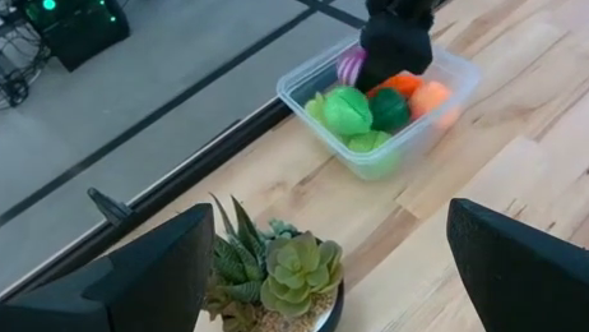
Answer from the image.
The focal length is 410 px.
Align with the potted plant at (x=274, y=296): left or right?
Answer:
Left
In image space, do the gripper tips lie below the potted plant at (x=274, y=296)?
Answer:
No
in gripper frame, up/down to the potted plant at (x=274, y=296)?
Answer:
Down: 15.5 cm
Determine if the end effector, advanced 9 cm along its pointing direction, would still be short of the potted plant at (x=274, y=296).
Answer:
Yes
